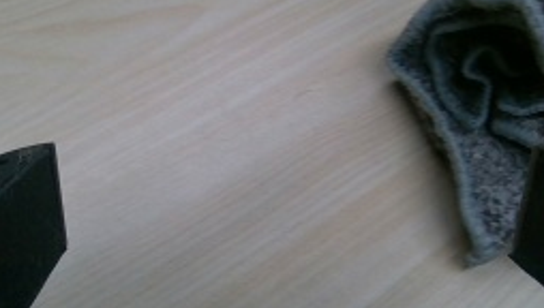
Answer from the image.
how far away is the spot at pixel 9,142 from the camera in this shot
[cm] 15.0cm
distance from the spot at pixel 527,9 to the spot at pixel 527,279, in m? 0.085m
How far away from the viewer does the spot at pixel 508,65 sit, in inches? 6.7in
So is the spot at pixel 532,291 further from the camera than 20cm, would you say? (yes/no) no
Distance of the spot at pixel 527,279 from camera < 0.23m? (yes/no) yes
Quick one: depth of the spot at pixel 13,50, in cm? 16.9cm
